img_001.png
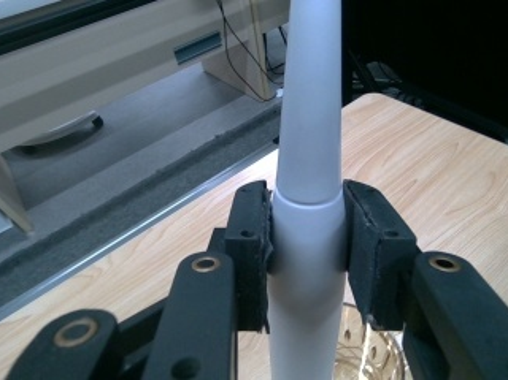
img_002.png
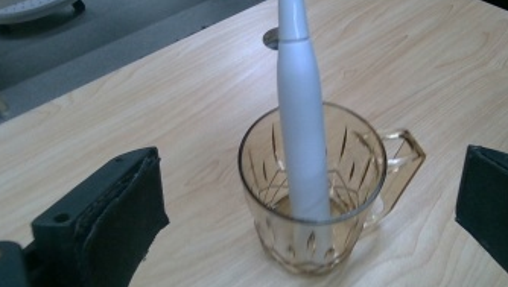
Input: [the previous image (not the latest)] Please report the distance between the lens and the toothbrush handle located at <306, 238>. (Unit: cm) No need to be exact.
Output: The camera is 9 cm from the toothbrush handle located at <306, 238>.
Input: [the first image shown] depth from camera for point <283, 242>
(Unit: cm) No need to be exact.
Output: Depth: 9 cm.
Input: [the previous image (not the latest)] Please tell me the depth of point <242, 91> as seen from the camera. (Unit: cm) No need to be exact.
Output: That's 182 cm.
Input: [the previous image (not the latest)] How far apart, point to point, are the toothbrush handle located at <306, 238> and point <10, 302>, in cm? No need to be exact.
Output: 139 cm
